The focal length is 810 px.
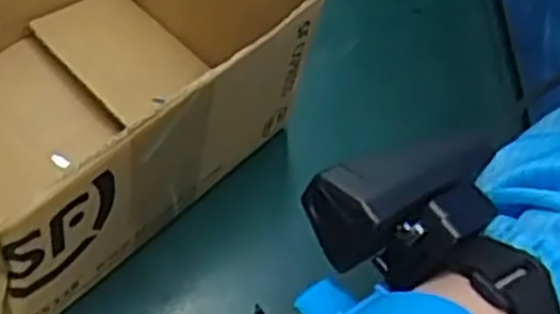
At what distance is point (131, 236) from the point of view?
14.54 inches

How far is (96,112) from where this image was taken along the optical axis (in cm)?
42.8

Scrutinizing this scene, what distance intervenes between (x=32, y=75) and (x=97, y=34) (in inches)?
1.77

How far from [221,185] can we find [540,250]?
179 millimetres

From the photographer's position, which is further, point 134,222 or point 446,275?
point 134,222

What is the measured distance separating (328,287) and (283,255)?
0.377ft

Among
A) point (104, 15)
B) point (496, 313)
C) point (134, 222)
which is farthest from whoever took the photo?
point (104, 15)

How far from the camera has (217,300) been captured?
1.263 ft

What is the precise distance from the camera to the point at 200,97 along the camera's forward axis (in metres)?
0.330

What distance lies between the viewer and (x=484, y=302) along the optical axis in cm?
26.8

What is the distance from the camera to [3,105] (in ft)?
1.361

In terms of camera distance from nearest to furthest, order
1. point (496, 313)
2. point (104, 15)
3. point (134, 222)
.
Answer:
1. point (496, 313)
2. point (134, 222)
3. point (104, 15)

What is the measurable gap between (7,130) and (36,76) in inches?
1.63

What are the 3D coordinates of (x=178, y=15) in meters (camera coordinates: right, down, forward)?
(-0.058, -0.081, 0.451)

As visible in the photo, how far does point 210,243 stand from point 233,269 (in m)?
0.018

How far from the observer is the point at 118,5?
0.480 metres

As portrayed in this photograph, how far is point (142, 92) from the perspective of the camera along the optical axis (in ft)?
1.417

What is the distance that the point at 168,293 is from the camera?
1.257 ft

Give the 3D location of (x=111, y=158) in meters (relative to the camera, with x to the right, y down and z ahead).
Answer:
(-0.064, 0.000, 0.304)

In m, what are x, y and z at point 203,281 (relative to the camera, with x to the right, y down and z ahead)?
(-0.037, 0.059, 0.389)

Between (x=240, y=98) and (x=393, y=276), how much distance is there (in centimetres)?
12.2

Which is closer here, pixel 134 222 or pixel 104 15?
pixel 134 222

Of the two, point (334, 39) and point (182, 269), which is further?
point (334, 39)
